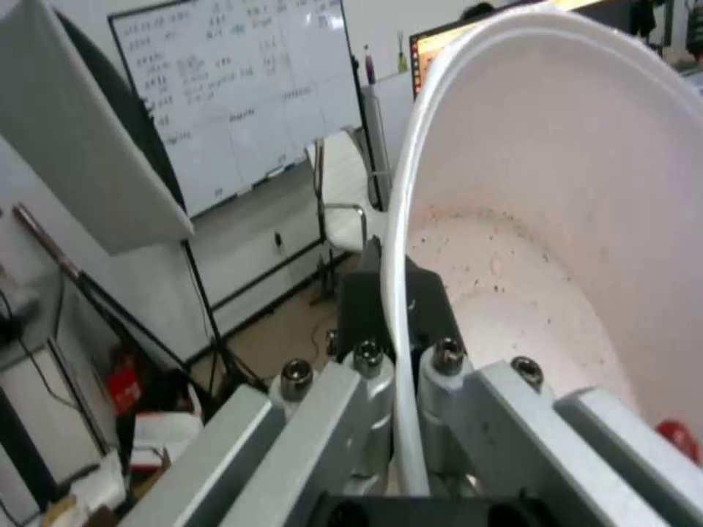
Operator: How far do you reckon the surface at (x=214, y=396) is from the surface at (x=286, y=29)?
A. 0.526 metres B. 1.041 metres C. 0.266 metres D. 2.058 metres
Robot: D.
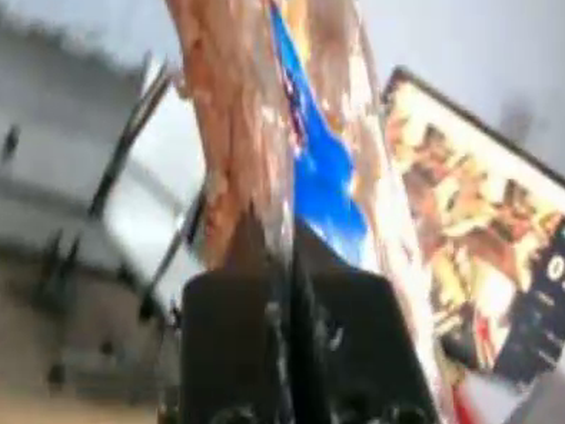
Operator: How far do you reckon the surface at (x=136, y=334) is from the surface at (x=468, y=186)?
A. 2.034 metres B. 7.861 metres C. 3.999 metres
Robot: A.
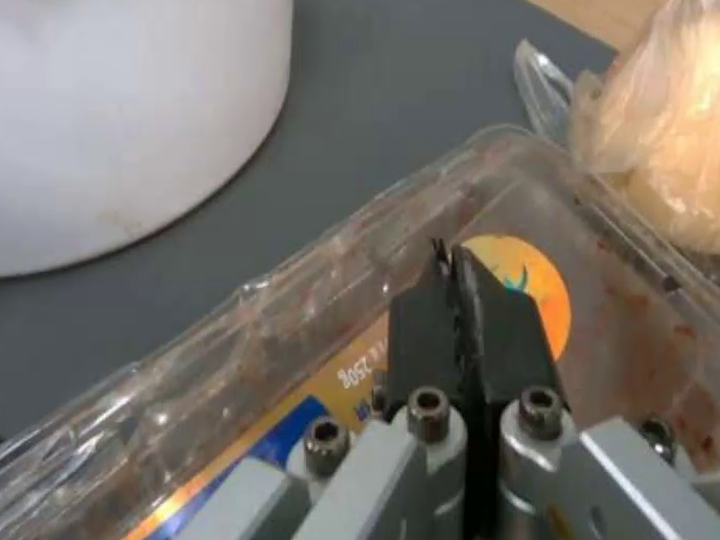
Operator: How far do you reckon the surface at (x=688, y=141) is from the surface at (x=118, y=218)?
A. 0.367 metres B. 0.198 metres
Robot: B.
